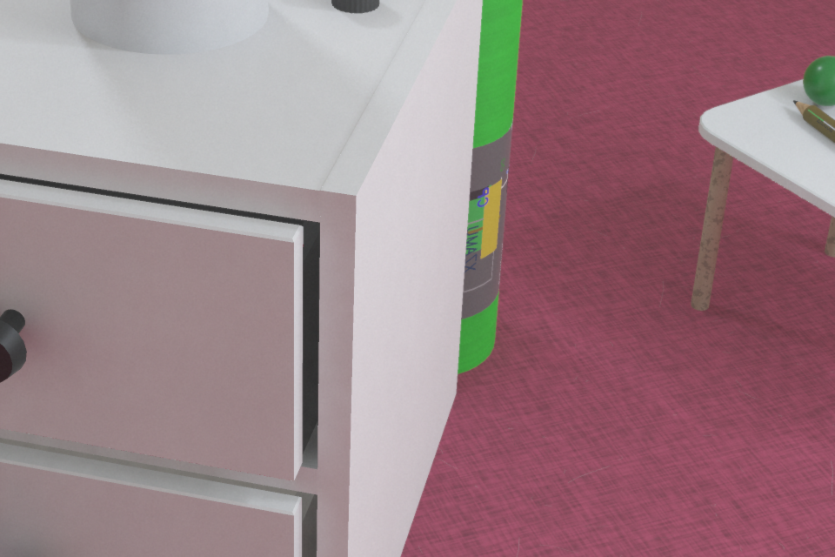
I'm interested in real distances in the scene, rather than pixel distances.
The direct distance between the spot at (197, 432) and the spot at (772, 84) works out to 80 cm.
Of the spot at (214, 539) and the spot at (557, 351), the lower depth value goes to the spot at (214, 539).
From the camera's viewpoint, the farther of the spot at (639, 238) and the spot at (68, 403) is the spot at (639, 238).
The camera sees the spot at (772, 84) at a depth of 135 cm.
The spot at (405, 458) is at a depth of 83 cm.
The spot at (197, 432) is at a depth of 68 cm.
